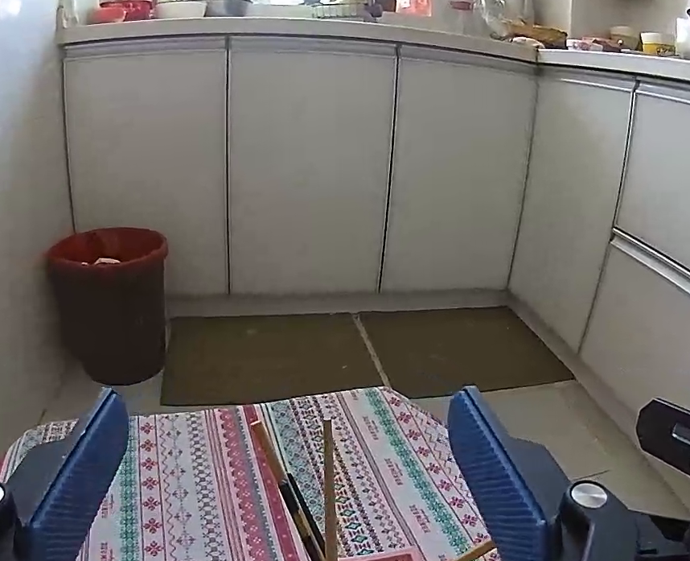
- Of the spot at pixel (338,218) and the tablecloth near (195,548), which sits deeper in the scene? Use a full sentence.
- Checking the spot at pixel (338,218) against the tablecloth near (195,548), the farther from the camera turns out to be the spot at pixel (338,218).
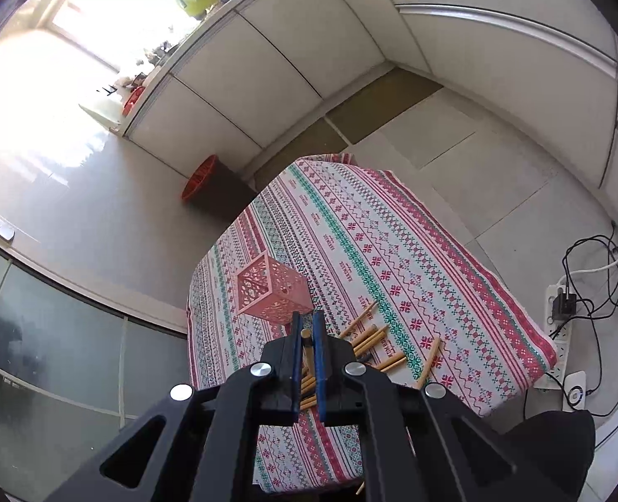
- Of the spot at pixel (274,225) and the basket near (271,292), which sits deeper in the scene? Use a full sentence.
- Checking the spot at pixel (274,225) against the basket near (271,292), the farther from the camera turns out to be the spot at pixel (274,225).
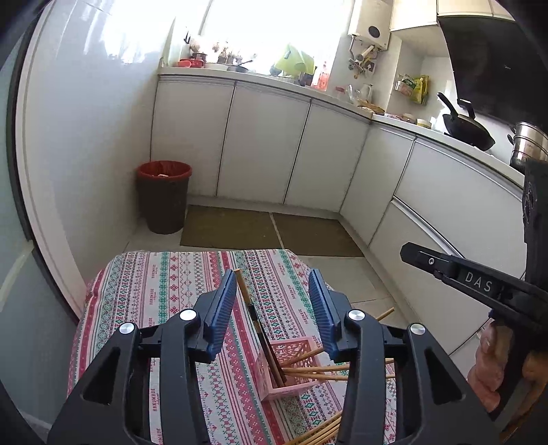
- Of the dark-tipped chopstick near (255,317) and the patterned tablecloth near (165,293), which sits deeper in the scene? Use a full sentence.
- Checking the dark-tipped chopstick near (255,317) against the patterned tablecloth near (165,293), the farther from the camera turns out to be the patterned tablecloth.
